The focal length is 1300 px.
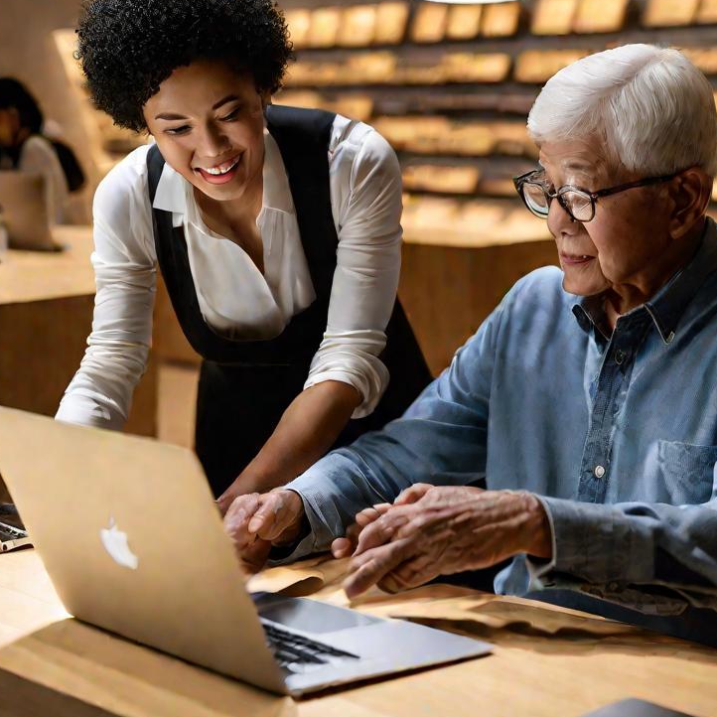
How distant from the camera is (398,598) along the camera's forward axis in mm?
1471

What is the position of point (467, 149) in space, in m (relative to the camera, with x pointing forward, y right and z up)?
(7.14, 0.60, 1.16)

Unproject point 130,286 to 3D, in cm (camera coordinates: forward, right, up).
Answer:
(207, -36, 12)

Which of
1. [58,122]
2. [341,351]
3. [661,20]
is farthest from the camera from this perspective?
[58,122]

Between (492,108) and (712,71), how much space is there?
141 centimetres

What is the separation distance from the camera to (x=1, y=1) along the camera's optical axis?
9.69 metres

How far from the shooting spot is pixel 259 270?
213cm

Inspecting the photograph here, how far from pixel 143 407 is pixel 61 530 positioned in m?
3.37

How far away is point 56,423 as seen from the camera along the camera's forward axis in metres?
1.18

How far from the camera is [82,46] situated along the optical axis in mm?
1968

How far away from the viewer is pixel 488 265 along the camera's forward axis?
522 centimetres

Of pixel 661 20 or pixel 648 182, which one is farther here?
pixel 661 20

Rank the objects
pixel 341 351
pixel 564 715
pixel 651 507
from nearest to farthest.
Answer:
pixel 564 715 < pixel 651 507 < pixel 341 351

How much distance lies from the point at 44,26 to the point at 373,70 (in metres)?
3.15

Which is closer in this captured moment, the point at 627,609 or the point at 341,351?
the point at 627,609

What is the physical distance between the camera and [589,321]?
1659 mm

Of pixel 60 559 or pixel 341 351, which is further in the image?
pixel 341 351

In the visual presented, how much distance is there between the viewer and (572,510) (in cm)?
133

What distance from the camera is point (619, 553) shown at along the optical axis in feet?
4.35

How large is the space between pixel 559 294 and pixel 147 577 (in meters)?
0.76

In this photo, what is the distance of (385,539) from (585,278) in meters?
0.44

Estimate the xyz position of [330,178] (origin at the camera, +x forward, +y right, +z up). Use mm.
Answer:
(2049, -45, 286)

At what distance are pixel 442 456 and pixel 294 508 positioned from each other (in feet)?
0.89
